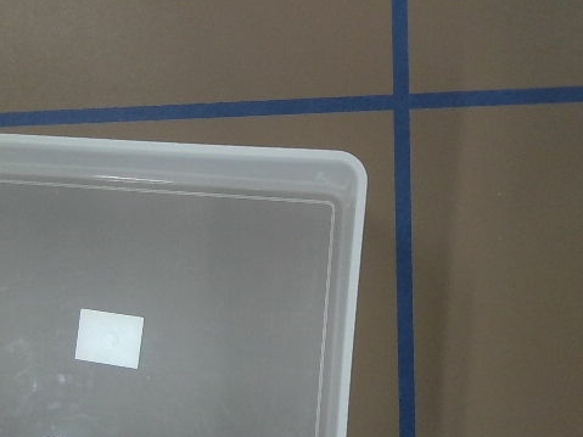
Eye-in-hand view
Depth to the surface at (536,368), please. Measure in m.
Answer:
It's about 0.355 m away.
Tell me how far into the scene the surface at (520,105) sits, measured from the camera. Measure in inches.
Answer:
It's about 14.4 in away.
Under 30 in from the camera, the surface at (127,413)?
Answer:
Yep
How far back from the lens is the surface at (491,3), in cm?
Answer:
Depth: 37.0 cm.
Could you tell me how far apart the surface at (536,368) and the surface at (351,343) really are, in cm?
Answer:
Estimated: 15.4 cm.
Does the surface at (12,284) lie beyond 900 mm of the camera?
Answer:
Nope
